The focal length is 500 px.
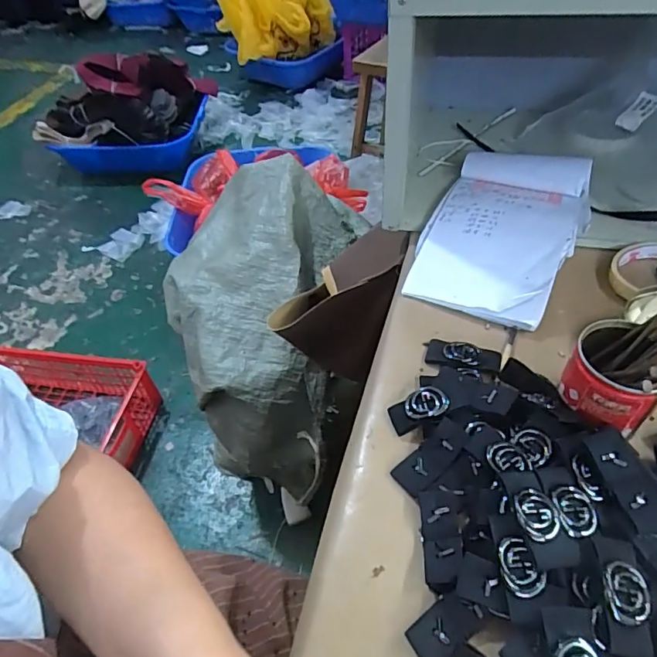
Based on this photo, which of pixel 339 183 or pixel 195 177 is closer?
pixel 339 183

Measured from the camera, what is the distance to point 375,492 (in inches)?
14.12

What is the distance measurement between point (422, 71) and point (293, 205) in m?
0.343

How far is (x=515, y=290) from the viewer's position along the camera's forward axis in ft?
1.515

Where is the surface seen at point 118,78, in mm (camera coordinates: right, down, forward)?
(-989, -1178, 2337)

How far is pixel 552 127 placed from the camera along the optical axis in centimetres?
66.2

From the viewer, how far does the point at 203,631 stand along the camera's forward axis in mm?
223

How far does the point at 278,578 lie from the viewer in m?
0.434

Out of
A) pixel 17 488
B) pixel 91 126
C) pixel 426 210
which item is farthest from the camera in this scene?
pixel 91 126

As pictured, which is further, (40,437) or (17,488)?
(40,437)

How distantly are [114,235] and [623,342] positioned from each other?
1.922 meters

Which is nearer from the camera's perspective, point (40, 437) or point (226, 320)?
point (40, 437)

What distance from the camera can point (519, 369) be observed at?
1.308 ft

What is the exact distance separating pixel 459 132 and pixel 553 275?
0.323 m

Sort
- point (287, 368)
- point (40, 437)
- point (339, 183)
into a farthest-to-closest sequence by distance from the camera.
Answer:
point (339, 183) → point (287, 368) → point (40, 437)

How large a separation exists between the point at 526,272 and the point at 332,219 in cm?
59.9

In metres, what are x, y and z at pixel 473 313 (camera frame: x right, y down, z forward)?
(0.135, -0.014, 0.461)

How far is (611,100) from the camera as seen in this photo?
643mm

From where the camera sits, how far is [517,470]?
0.333m

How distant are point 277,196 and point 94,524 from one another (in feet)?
2.620

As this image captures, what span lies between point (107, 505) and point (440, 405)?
0.235 meters

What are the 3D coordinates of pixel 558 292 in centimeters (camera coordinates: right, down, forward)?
(21.9, -3.4, 47.4)

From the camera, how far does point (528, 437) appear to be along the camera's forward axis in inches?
13.93
